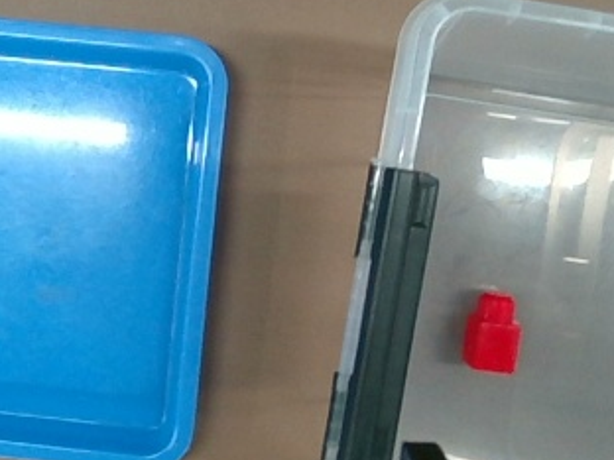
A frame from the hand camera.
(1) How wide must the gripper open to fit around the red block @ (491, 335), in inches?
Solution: 1.5 in
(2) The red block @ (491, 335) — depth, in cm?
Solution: 56.1 cm
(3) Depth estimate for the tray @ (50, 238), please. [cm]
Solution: 60.3 cm
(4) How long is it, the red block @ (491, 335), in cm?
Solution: 6.0 cm
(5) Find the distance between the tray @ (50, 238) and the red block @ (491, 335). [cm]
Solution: 34.4 cm
